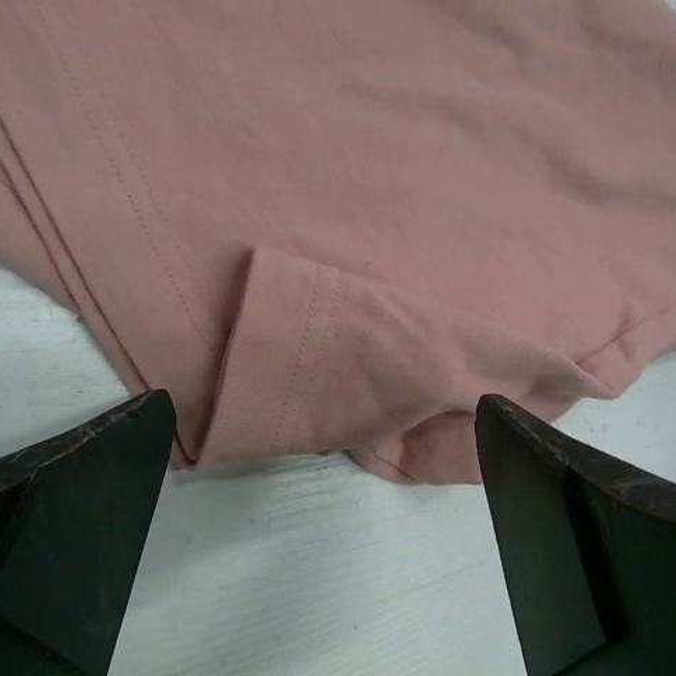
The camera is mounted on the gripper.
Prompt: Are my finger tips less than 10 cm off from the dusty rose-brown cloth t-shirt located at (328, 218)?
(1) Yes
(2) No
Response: 1

